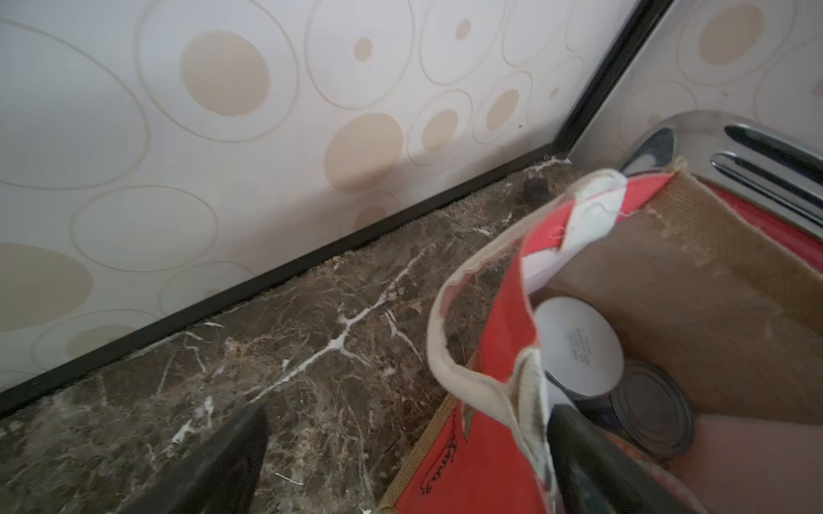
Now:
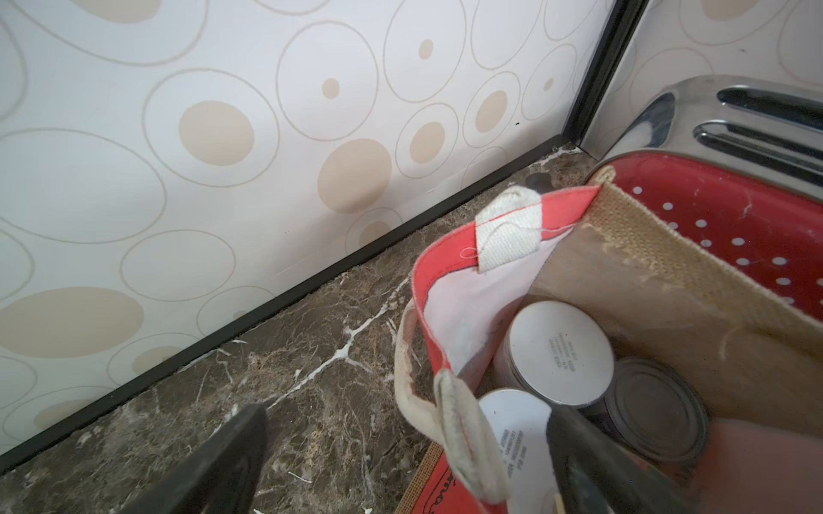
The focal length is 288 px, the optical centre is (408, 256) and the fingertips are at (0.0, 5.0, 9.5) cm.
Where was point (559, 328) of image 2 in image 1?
[576, 324]
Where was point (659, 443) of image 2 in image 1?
[653, 436]
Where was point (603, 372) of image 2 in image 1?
[614, 367]
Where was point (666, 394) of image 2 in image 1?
[660, 392]
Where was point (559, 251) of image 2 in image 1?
[601, 241]
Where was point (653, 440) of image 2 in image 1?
[649, 433]
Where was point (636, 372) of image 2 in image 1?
[635, 372]
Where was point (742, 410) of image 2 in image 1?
[730, 404]
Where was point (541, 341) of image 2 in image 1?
[561, 334]
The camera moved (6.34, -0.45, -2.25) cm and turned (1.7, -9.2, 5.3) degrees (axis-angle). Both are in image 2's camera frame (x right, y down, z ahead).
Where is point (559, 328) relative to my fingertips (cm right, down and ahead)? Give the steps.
In image 1: (576, 324)
Lens distortion: small
With the camera's turn undone = (576, 324) rotated by (-1.7, 9.2, -5.3) degrees = (654, 322)
Disparity in x = 654 - 559 = 95 px
Pixels from centre = 654 - 408 = 246 px
Depth = (focal length * move right - pixels from centre * move ahead) / disparity = (288 * 6.34 - 246 * (-2.25)) / 95 = (1825.92 - (-553.5)) / 95 = 2379.42 / 95 = 25.0 cm
Right of the camera ≈ 13.1 cm
Down from the camera ≈ 5.9 cm
Offset = (right, down, depth) - fingertips = (13.1, 5.9, 25.0) - (0.0, 5.0, 9.5) = (13.1, 0.9, 15.5) cm
Between the fingers? no
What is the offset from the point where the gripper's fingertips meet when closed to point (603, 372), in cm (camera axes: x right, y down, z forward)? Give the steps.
In image 1: (614, 367)
Lens distortion: small
With the camera's turn undone = (614, 367) rotated by (-1.7, 9.2, -5.3) degrees = (709, 369)
Disparity in x = 709 - 603 = 106 px
Pixels from centre = 709 - 408 = 301 px
Depth = (focal length * move right - pixels from centre * move ahead) / disparity = (288 * 6.34 - 301 * (-2.25)) / 106 = (1825.92 - (-677.25)) / 106 = 2503.17 / 106 = 23.6 cm
Right of the camera ≈ 16.0 cm
Down from the camera ≈ 9.0 cm
Offset = (right, down, depth) - fingertips = (16.0, 9.0, 23.6) - (0.0, 5.0, 9.5) = (16.0, 4.0, 14.1) cm
Between the fingers? no
